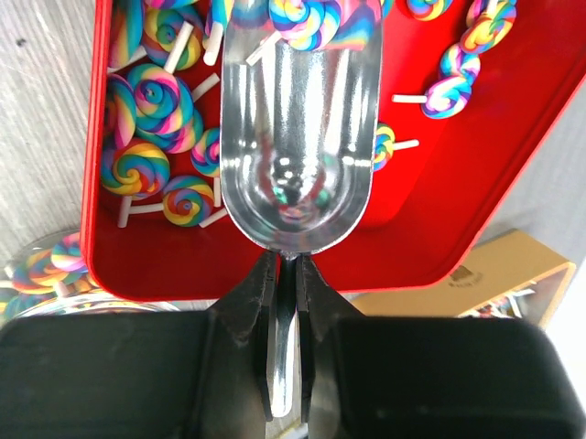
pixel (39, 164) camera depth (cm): 14.2
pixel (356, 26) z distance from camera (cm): 12.9
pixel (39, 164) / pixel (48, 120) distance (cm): 1.9
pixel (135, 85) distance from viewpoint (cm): 13.2
